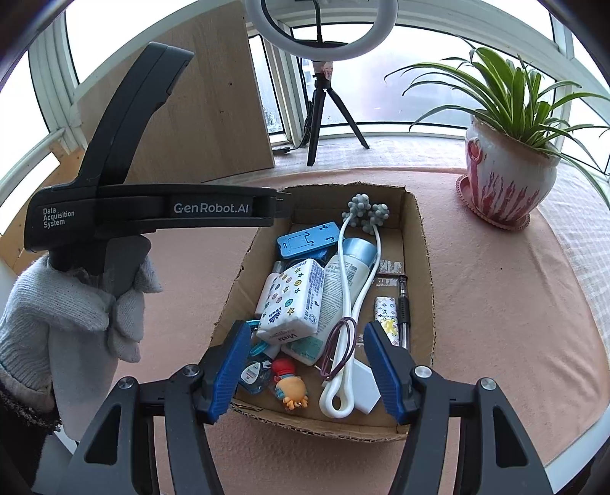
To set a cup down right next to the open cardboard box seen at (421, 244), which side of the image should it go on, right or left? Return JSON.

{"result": "right"}

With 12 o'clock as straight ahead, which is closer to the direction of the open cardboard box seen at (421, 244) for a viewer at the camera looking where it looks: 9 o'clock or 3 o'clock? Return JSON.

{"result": "3 o'clock"}

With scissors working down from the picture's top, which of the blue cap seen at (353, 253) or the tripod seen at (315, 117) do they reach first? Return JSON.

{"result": "the tripod"}

